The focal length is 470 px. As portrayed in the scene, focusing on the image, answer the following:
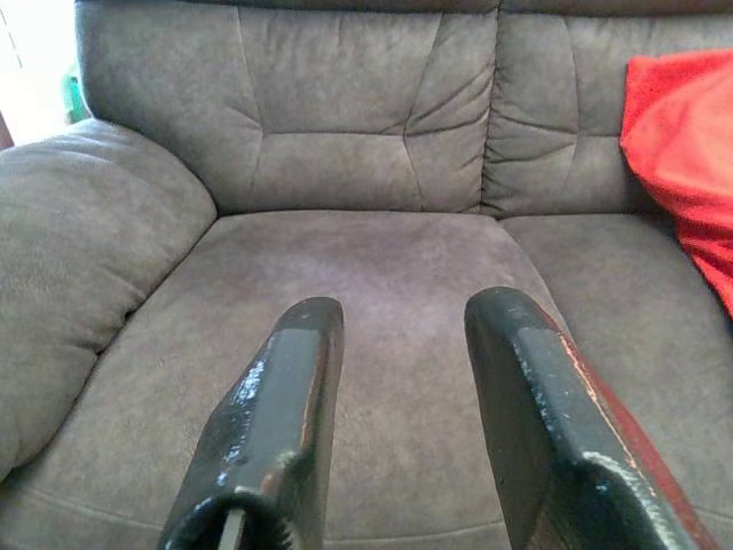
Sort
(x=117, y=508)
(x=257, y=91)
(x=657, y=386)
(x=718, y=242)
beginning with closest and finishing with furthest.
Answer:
(x=117, y=508), (x=657, y=386), (x=718, y=242), (x=257, y=91)

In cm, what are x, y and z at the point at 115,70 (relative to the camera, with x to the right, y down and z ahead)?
(-37.6, -28.7, 69.1)

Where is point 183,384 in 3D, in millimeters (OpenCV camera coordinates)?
(-162, 108, 407)

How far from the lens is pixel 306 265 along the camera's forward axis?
21.95 inches

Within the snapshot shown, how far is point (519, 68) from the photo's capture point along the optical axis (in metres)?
0.738

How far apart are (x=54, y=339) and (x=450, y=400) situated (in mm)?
342

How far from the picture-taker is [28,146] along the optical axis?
605 millimetres

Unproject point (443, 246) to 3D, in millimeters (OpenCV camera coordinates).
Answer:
(104, -21, 617)

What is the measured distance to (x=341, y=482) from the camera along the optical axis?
359 mm

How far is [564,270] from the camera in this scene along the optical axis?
585 millimetres

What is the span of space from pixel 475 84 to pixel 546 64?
4.52 inches

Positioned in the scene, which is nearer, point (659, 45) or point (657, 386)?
point (657, 386)

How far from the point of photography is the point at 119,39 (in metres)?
0.688

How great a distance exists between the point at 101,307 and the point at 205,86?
397 mm

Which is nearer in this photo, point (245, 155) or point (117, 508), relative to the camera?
point (117, 508)

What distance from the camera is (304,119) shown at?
716 millimetres

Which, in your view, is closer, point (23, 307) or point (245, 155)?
point (23, 307)

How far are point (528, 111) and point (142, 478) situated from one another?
71.7cm

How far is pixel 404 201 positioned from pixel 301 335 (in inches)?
27.16

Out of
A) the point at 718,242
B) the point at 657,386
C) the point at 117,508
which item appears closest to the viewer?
the point at 117,508

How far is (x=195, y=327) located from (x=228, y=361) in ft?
0.216

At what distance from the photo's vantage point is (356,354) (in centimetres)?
42.8

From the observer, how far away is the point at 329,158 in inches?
28.56
